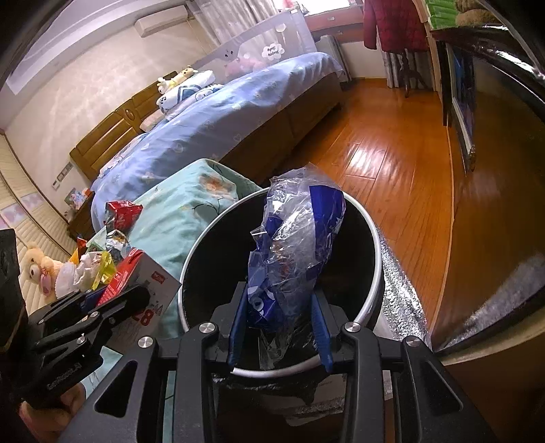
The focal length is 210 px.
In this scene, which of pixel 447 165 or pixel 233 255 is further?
pixel 447 165

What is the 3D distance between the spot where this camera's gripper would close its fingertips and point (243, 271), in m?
0.134

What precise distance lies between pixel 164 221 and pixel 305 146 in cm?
104.1

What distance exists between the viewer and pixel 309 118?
1.081 m

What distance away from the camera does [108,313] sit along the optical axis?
0.381ft

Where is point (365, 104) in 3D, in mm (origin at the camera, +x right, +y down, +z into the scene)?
(653, -957, 1230)

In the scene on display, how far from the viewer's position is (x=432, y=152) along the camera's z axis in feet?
2.455

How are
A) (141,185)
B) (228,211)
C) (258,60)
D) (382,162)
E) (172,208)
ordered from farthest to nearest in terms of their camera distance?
(258,60) > (382,162) > (141,185) > (172,208) > (228,211)

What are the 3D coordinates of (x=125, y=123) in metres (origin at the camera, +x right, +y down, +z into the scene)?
(-1.701, -1.254, 1.648)

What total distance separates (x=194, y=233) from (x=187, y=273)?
0.057m

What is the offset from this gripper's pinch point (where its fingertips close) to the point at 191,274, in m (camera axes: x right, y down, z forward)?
(-0.091, 0.006, 0.077)

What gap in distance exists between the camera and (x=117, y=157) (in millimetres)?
1524

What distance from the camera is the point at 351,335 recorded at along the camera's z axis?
7.0 centimetres

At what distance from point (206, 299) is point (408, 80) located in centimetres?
212.7

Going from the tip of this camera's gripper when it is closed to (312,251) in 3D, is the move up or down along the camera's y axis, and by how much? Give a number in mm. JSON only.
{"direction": "up", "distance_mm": 29}

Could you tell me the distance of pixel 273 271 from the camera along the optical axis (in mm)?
99

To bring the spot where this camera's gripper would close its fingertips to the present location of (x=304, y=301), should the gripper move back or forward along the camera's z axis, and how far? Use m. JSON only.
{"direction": "back", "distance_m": 0.029}

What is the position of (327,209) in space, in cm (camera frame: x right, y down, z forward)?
(2.7, -1.4, 10.8)

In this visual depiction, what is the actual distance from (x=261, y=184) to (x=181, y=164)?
420 mm

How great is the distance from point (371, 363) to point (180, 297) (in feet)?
0.584

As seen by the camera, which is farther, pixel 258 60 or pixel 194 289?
pixel 258 60

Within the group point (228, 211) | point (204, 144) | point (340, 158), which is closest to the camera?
point (228, 211)

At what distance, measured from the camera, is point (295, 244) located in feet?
0.330

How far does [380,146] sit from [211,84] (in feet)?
4.680

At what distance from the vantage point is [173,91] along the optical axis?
1243 mm

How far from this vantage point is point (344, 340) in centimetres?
7.2
